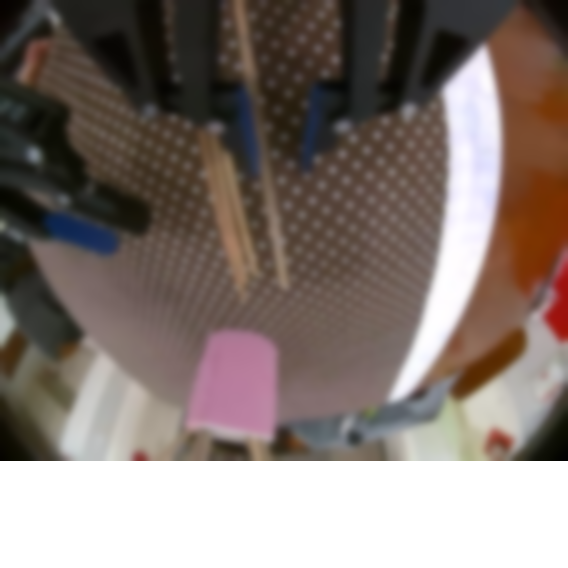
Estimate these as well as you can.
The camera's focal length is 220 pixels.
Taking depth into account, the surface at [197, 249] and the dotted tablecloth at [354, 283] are 5.2 inches apart.
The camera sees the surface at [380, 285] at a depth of 6.8 inches.
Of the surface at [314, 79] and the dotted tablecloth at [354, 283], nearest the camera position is the surface at [314, 79].
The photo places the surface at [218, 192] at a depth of 5.5 inches.
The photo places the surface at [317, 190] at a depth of 5.5 inches.
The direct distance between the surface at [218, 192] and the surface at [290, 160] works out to 2.0 inches.
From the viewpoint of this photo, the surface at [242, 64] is 4.1 inches away.
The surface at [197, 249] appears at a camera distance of 6.3 inches.
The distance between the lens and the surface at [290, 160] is 5.2 inches.
